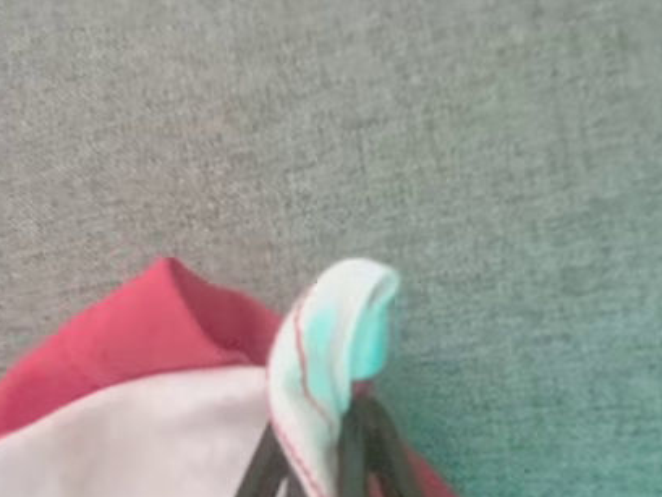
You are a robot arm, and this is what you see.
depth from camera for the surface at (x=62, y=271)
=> 140 mm
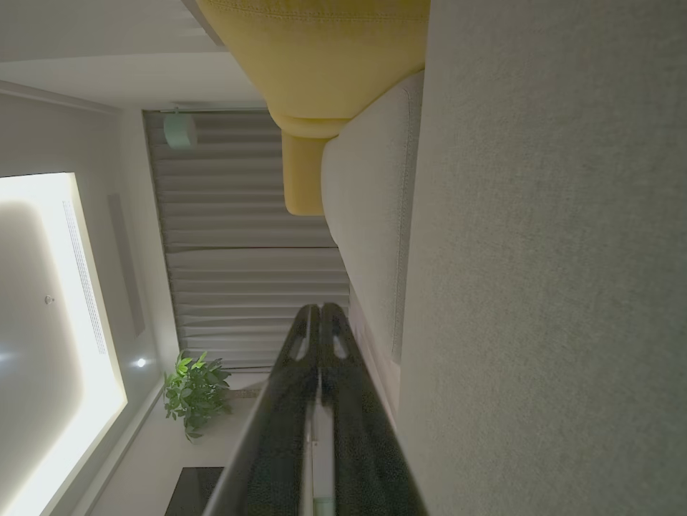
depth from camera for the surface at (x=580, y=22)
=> 165 mm
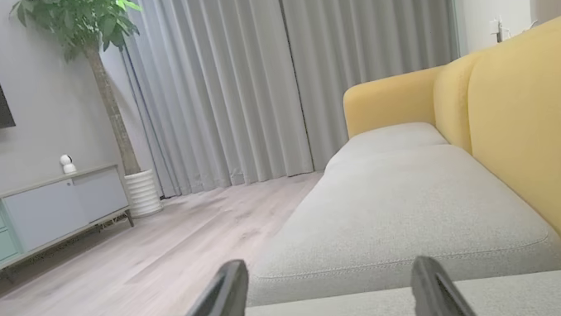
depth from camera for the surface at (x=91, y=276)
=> 2150 mm
